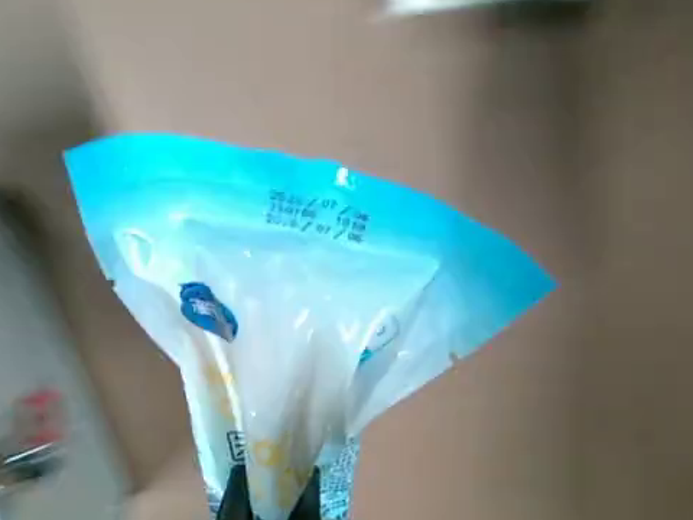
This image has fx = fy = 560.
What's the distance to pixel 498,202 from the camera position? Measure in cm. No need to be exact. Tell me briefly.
In this image, the depth of pixel 498,202 is roughly 30 cm.

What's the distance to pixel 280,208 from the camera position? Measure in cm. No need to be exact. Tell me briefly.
In this image, the depth of pixel 280,208 is roughly 13 cm.

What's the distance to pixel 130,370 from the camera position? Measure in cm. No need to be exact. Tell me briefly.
In this image, the depth of pixel 130,370 is roughly 34 cm.

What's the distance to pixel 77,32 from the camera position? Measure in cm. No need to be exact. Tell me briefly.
In this image, the depth of pixel 77,32 is roughly 26 cm.

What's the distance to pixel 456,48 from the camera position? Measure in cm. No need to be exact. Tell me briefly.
In this image, the depth of pixel 456,48 is roughly 27 cm.

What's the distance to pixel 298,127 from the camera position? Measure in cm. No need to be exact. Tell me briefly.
In this image, the depth of pixel 298,127 is roughly 28 cm.

